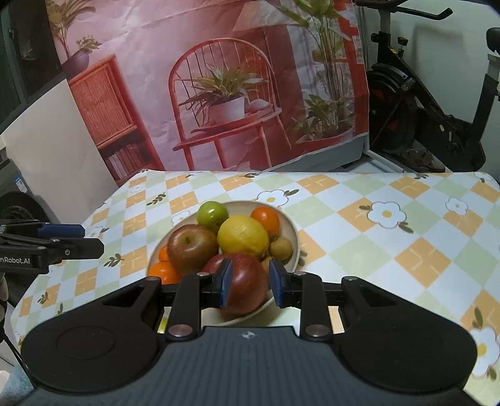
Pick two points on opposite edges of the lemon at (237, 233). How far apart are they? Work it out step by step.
Real span ≈ 5.7 cm
Endpoints: (218, 232), (268, 237)
Span in the image = √((268 - 218)² + (237 - 232)²) = 50 px
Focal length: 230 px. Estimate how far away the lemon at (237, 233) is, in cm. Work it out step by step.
Distance = focal length · real span / span in the image = 230 · 5.7 / 50 = 26.2 cm
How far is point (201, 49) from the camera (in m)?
0.688
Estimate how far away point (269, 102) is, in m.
0.883
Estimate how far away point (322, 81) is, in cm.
89.3
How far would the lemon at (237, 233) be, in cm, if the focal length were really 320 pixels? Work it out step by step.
Distance = focal length · real span / span in the image = 320 · 5.7 / 50 = 36.5 cm
